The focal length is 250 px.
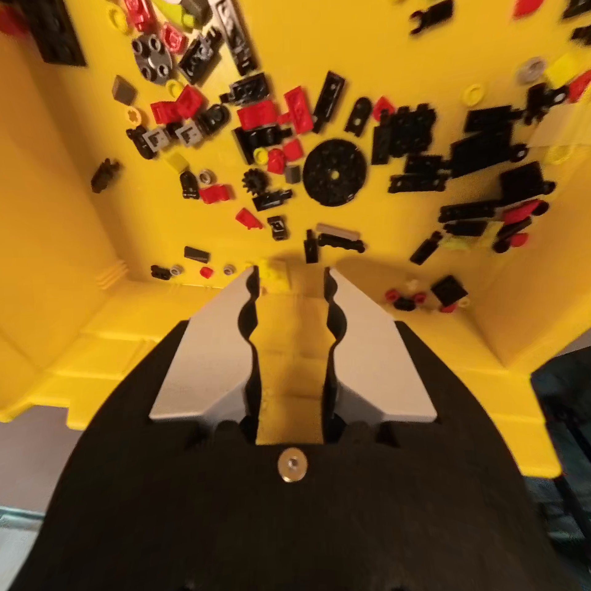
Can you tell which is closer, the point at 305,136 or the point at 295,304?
the point at 305,136

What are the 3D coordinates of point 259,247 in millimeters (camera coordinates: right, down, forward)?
(-24, -32, 164)

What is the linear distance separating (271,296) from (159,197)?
3.73 inches

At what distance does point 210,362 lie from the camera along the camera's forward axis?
7.7cm

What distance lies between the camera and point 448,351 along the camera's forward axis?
165 millimetres

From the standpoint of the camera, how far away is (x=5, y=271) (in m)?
0.115

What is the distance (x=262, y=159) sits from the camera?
12.8cm

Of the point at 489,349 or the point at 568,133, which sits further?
the point at 489,349

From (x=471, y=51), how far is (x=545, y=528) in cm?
351.8

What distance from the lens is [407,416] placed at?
0.207ft

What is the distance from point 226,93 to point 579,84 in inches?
5.70

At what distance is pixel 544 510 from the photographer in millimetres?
1989

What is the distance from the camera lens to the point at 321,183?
0.429 ft

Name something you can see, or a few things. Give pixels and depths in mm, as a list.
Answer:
- small yellow brick [271, 275]: 174 mm
- black gear [252, 182]: 131 mm
- black round plate [334, 172]: 129 mm
- yellow bin [48, 255]: 132 mm
- grey round plate [153, 59]: 105 mm

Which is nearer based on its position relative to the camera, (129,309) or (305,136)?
(305,136)

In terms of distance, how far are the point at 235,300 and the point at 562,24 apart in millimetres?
160

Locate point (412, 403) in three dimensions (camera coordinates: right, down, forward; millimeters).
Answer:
(31, 29, 66)

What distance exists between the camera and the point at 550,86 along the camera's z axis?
0.101 metres
